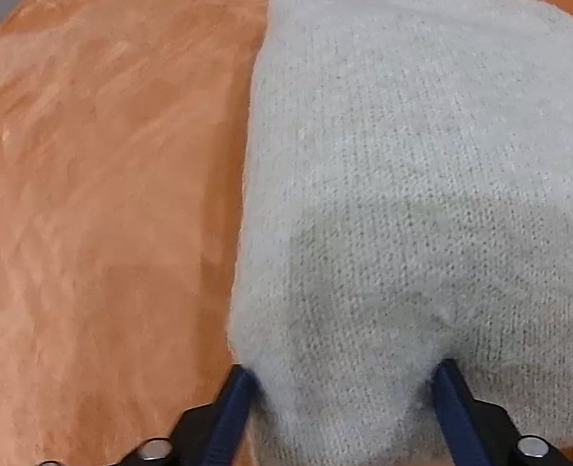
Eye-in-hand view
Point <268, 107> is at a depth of 0.149m.
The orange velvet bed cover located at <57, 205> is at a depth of 0.226m.
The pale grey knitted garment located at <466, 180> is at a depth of 0.109m.
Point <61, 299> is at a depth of 0.189m.
